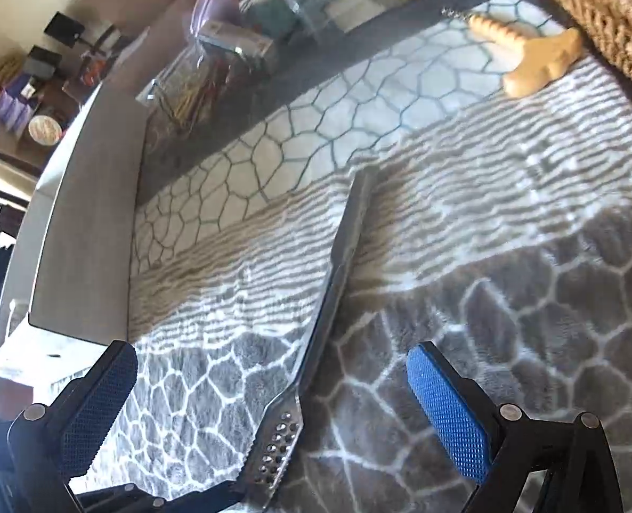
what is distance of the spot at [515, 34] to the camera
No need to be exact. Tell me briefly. The depth is 14 cm.
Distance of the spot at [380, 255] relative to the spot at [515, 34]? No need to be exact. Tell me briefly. Estimated: 17 cm.
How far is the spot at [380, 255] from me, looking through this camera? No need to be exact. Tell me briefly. I'd estimate 16 cm.
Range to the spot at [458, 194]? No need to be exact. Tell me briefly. Around 15 cm.
